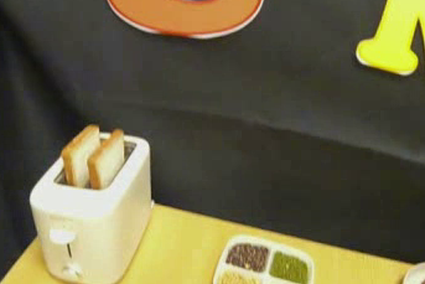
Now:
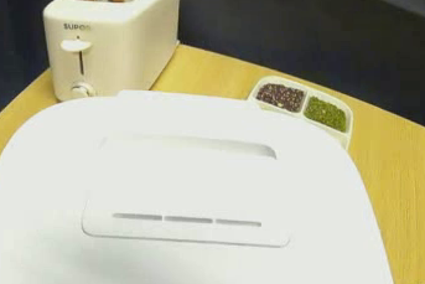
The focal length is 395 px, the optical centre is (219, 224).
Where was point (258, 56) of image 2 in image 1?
[226, 211]
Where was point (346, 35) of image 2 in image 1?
[303, 181]
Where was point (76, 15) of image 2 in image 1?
[59, 208]
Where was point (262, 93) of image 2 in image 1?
[231, 255]
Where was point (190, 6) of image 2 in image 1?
[160, 167]
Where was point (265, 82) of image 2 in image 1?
[234, 242]
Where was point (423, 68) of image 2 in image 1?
[377, 200]
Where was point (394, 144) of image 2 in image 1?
out of view
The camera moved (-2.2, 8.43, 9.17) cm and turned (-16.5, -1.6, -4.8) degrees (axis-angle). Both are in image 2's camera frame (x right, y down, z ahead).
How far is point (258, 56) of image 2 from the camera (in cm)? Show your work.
Match in image 1: (226, 211)
Lens distortion: too large to triangulate
Depth ≈ 63.6 cm
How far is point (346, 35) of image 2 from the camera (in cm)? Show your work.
Match in image 1: (303, 181)
Lens distortion: too large to triangulate
Depth ≈ 57.0 cm
